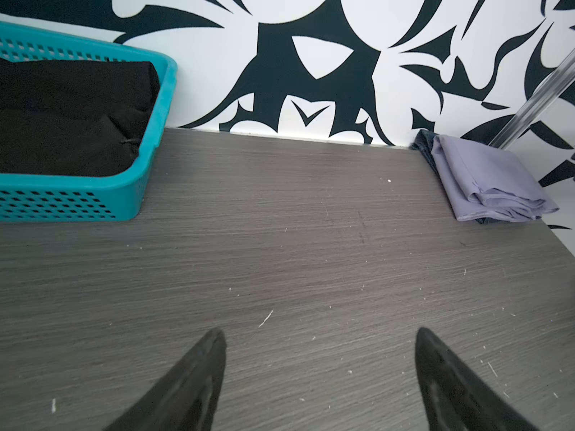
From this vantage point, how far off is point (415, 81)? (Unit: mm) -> From the viewpoint of this photo, point (415, 81) is 490 mm away.
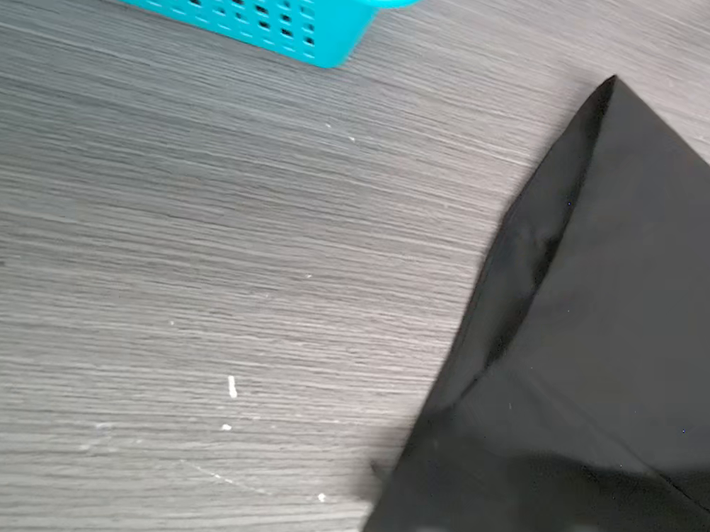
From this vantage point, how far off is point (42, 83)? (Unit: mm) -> From the viewpoint of this photo, point (42, 83) is 291 mm away.
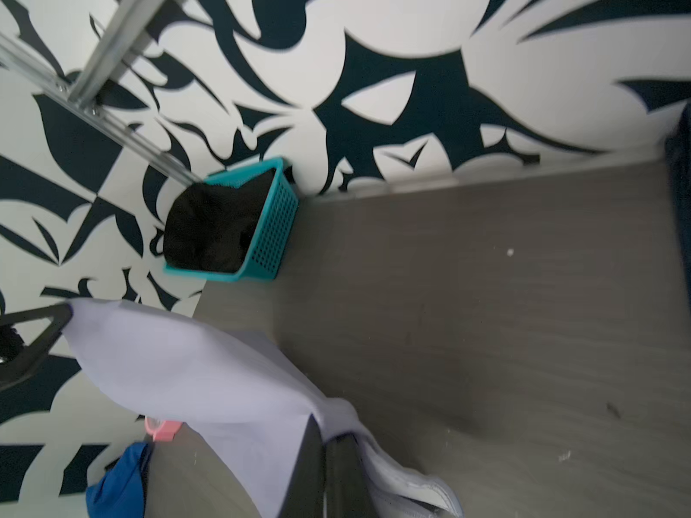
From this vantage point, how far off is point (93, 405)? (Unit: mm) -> From the viewpoint of this photo, point (93, 405) is 636 mm away.
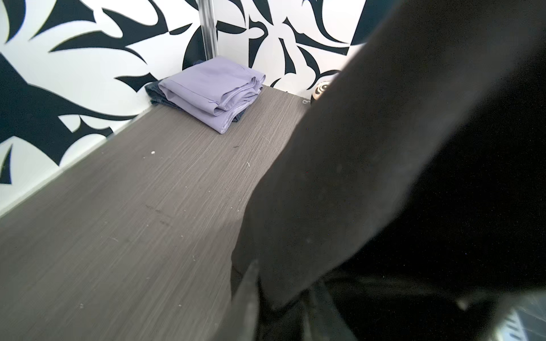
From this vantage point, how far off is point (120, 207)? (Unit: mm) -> From the viewpoint of this photo, point (120, 207) is 341 mm away.
